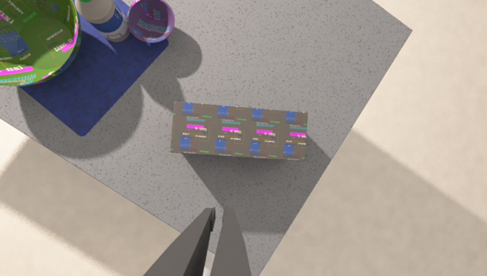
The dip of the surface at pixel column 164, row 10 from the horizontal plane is 59 degrees.
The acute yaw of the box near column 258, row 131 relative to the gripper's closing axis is 6 degrees.
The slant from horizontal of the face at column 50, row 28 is 0 degrees.
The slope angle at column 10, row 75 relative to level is 53 degrees.
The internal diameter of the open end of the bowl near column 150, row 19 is 8 centimeters.
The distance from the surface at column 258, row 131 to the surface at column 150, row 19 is 33 centimeters.
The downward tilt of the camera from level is 84 degrees.
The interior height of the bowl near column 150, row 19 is 4 centimeters.
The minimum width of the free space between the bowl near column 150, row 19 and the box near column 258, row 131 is 13 centimeters.
